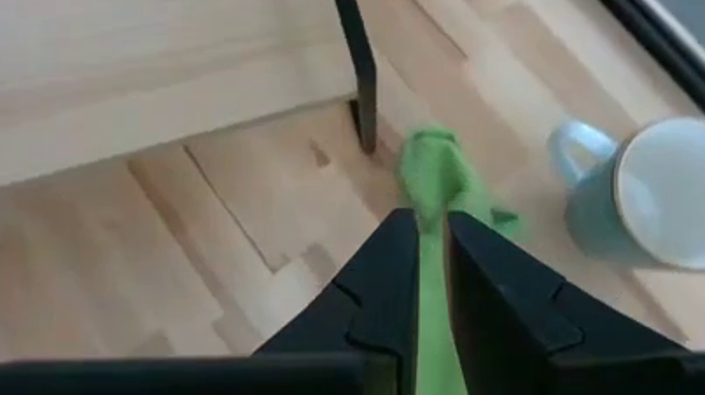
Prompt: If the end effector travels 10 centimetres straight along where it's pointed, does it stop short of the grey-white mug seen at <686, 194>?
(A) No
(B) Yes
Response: (B)

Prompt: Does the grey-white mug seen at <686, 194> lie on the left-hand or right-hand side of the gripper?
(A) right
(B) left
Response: (A)

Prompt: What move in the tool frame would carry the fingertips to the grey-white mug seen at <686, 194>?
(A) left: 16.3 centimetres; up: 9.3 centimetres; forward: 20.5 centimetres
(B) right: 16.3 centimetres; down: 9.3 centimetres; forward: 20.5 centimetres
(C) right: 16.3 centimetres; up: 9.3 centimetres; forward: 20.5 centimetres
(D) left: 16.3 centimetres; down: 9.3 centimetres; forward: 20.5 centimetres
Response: (B)

